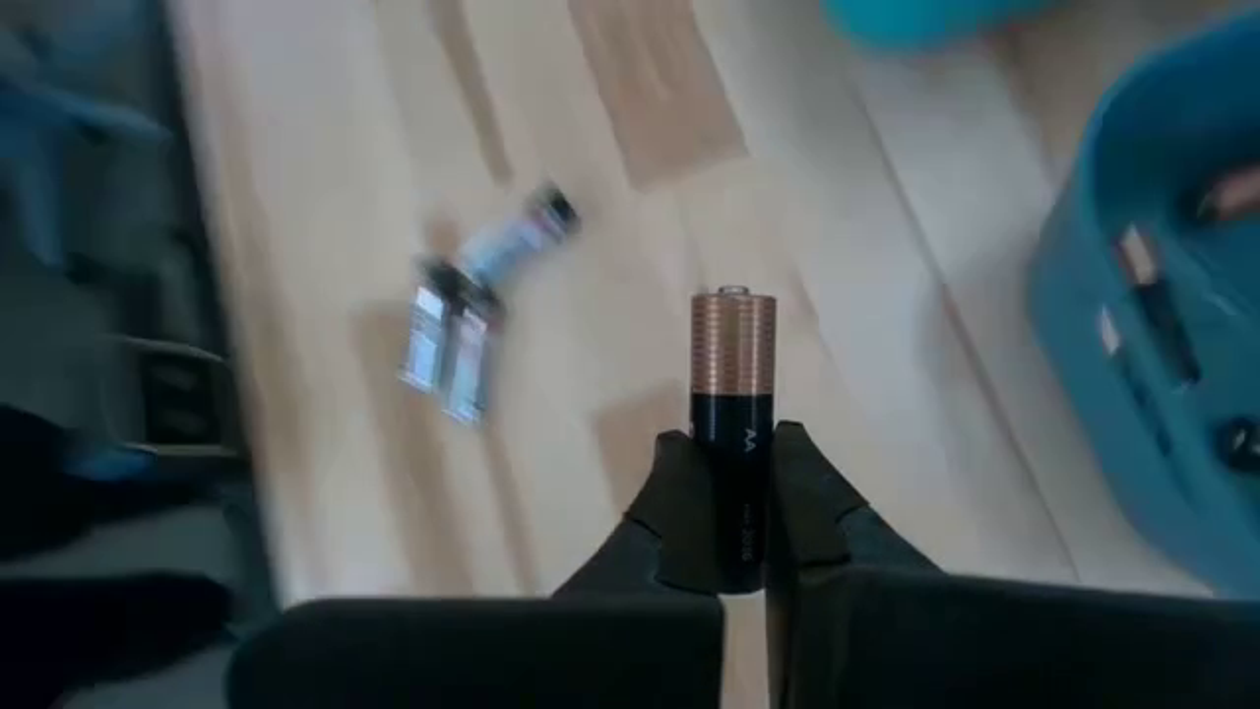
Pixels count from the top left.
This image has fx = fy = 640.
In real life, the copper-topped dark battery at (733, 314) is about 1.7 in long.
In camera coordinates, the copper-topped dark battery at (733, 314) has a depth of 3.8 in.
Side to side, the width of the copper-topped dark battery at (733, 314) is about 0.5 in.
